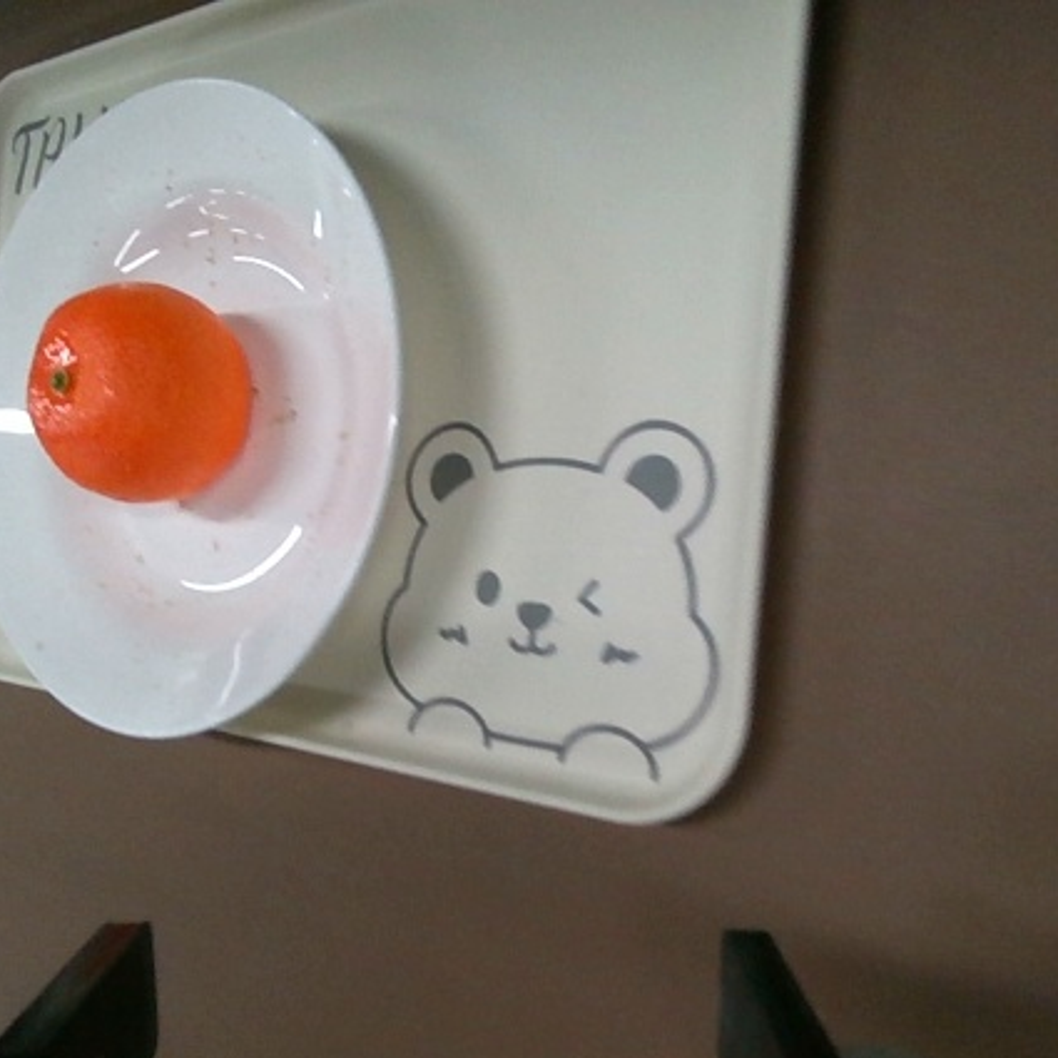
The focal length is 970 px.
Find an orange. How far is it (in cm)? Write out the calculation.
Position in the image: (140, 387)
Edges: (28, 392), (250, 392)
Apparent size = 250 - 28 = 222 px
Physical size ≈ 7.1 cm
Distance from the camera = focal length · physical size / apparent size = 970 · 7.1 / 222 = 31.0 cm
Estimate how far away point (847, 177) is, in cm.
24.6
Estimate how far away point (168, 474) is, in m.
0.321
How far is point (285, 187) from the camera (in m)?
0.315
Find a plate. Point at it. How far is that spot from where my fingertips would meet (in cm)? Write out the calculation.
Where the fingertips would meet: pixel (446, 952), depth ≈ 16.4 cm
Plate: pixel (163, 616), depth ≈ 37.6 cm
Forward = object depth - fingertip depth = 37.6 - 16.4 = 21.2 cm
Right of the fingertips ≈ -12.4 cm
Down from the fingertips ≈ -5.4 cm
Total distance = √(forward² + right² + down²) = √(21.2² + (-12.4)² + (-5.4)²) = 25.1 cm
